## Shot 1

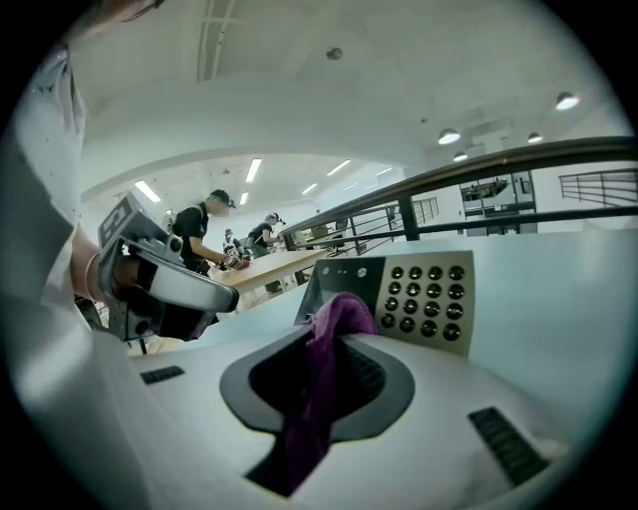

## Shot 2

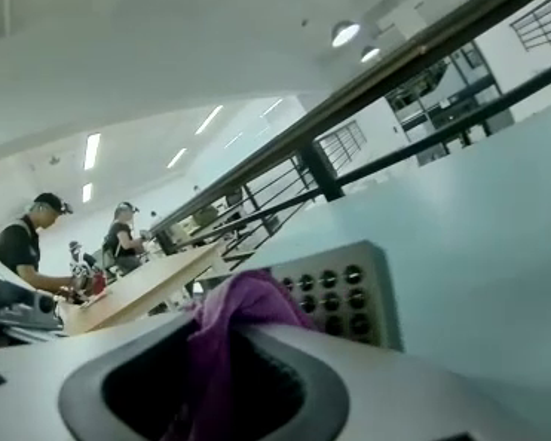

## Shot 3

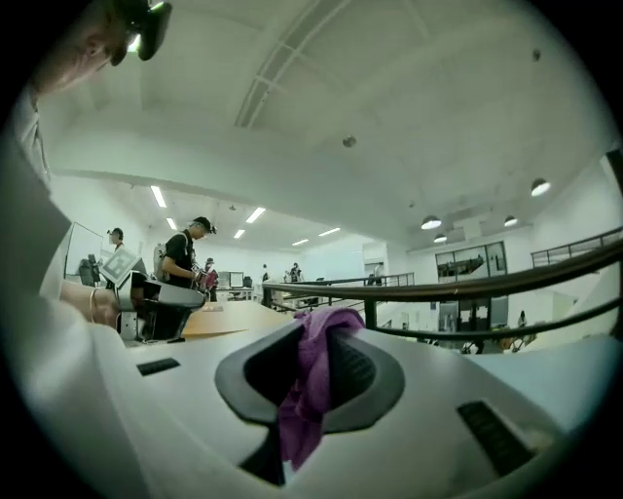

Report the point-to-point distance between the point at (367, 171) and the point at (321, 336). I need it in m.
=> 3.436m.
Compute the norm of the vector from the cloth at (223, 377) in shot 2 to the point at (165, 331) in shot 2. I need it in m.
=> 0.036m.
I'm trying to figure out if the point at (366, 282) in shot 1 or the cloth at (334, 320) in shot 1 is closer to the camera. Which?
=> The cloth at (334, 320) in shot 1.
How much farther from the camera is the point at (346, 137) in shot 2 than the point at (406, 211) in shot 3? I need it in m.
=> 1.647m.
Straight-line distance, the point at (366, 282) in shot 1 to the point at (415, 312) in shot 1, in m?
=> 0.045m.
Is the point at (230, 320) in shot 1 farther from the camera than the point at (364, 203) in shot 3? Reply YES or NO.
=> NO.
